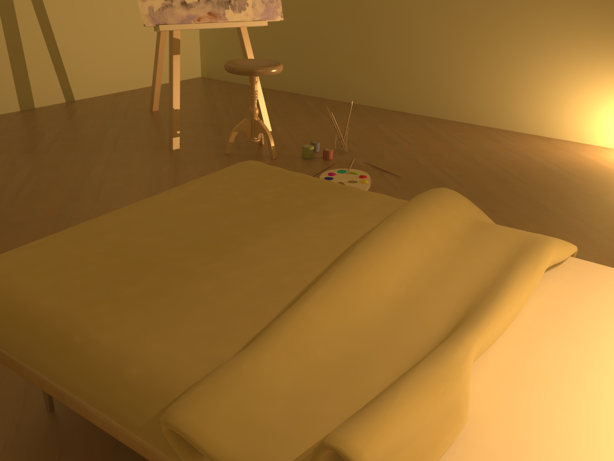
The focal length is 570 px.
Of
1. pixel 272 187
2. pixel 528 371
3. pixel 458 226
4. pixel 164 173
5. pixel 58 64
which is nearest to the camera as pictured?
pixel 528 371

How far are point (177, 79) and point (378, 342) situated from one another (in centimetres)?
283

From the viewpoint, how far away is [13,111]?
169 inches

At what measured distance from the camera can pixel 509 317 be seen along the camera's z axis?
1.16 meters

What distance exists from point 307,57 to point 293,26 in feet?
0.99

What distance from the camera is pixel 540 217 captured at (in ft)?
9.20

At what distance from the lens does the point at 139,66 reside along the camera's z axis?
17.0 ft

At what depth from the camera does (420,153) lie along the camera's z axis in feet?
12.1

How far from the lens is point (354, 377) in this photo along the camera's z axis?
102cm

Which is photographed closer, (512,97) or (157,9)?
(157,9)

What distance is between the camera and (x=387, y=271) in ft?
4.27

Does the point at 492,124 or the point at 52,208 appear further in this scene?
the point at 492,124

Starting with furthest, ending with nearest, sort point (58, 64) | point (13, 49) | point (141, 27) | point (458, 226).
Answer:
1. point (141, 27)
2. point (58, 64)
3. point (13, 49)
4. point (458, 226)

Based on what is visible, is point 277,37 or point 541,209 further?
point 277,37

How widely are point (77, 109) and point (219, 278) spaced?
12.0ft

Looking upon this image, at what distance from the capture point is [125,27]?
493cm

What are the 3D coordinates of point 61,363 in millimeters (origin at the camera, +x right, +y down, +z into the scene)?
(-473, 256, 1096)

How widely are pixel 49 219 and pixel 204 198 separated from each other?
1190 millimetres

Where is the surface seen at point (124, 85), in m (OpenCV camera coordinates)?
(-1.64, -1.30, 5.09)

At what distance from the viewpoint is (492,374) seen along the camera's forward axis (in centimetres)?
110

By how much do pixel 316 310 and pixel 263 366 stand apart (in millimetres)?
187

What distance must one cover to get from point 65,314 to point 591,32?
152 inches

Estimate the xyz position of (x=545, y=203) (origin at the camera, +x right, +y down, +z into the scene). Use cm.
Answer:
(126, -14, 298)
